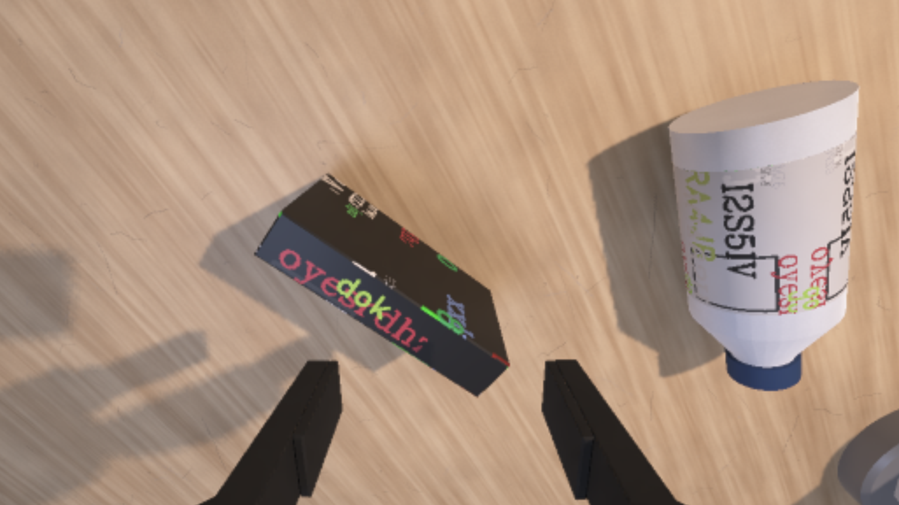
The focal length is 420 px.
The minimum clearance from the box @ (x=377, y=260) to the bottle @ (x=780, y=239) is 9 cm.
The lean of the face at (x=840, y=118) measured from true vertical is 69°.
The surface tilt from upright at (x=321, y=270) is 90°.
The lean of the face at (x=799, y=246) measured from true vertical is 83°.
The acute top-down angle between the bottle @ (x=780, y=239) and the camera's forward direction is 14°.
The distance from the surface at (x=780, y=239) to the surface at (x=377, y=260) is 15 cm.
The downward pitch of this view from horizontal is 69°.
